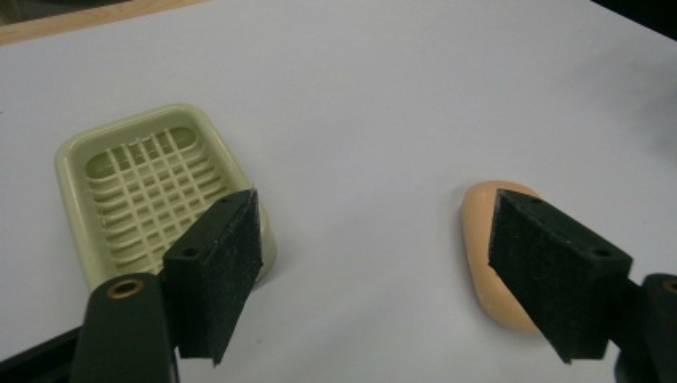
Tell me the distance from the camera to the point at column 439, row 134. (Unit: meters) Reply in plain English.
0.266 m.
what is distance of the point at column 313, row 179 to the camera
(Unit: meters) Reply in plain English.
Approximately 0.233 m.
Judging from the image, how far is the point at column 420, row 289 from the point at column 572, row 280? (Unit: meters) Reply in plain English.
Close to 0.128 m.
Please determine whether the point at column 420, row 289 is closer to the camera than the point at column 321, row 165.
yes
